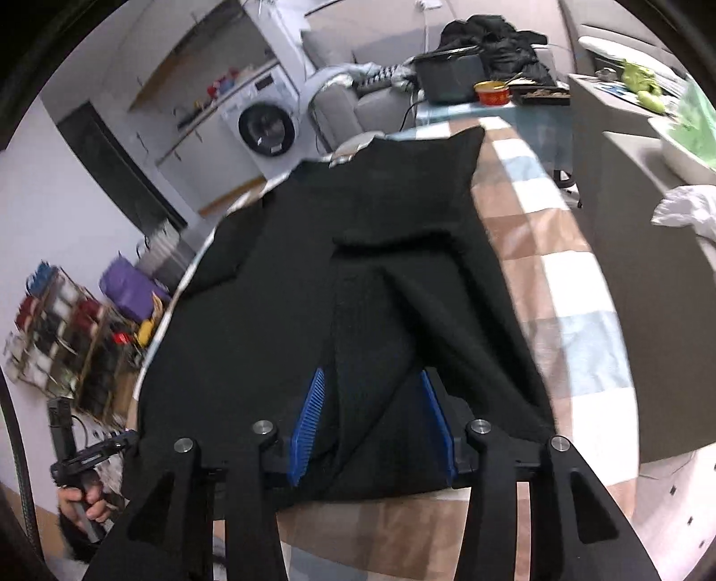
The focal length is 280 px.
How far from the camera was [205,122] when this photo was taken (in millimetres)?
1729

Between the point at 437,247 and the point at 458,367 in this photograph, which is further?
the point at 437,247

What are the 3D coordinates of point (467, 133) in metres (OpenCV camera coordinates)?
(0.170, -0.303, 0.385)

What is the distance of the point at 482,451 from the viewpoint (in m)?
0.068

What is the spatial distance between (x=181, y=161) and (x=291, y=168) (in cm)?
127.5

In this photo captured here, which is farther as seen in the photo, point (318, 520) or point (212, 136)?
point (212, 136)

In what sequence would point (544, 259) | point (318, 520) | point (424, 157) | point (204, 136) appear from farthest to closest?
1. point (204, 136)
2. point (424, 157)
3. point (544, 259)
4. point (318, 520)

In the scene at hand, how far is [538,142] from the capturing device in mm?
734

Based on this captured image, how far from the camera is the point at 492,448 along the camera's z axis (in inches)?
2.59

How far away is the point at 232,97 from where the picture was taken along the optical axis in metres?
1.558

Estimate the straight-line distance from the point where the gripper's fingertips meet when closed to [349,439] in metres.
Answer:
0.065

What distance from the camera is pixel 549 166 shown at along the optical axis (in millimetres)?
799

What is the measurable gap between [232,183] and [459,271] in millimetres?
2866

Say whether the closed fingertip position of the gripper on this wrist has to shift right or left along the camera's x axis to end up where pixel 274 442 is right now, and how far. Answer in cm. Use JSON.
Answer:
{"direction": "left", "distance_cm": 3.1}

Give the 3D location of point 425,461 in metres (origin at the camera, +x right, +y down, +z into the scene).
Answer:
(0.036, 0.099, 0.155)

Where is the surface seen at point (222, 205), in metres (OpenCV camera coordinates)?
(-1.634, -1.136, 2.575)

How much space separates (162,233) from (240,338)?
1.555 m

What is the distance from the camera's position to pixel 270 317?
0.300m

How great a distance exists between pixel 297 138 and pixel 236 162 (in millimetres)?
715

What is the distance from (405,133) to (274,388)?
54.7 centimetres

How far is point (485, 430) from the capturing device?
0.242 feet

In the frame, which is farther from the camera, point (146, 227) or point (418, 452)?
point (146, 227)

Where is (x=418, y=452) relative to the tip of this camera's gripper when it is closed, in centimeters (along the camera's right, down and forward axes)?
(3.1, 5.8, 3.1)

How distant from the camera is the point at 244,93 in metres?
1.548

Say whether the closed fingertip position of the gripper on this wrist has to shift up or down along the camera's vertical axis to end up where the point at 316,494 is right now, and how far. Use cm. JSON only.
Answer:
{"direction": "down", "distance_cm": 9.7}

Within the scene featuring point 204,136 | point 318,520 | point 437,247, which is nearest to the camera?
point 318,520

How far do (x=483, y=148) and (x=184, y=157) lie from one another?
9.607 ft
